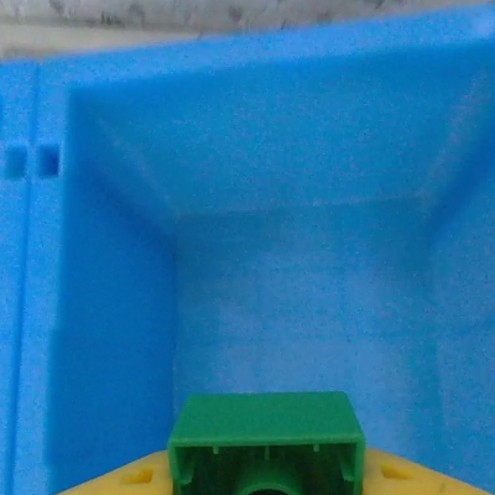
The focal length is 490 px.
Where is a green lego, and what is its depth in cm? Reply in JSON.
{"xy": [269, 465], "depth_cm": 7.9}
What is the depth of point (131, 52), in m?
0.151
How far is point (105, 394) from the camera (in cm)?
16.5
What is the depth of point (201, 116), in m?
0.168
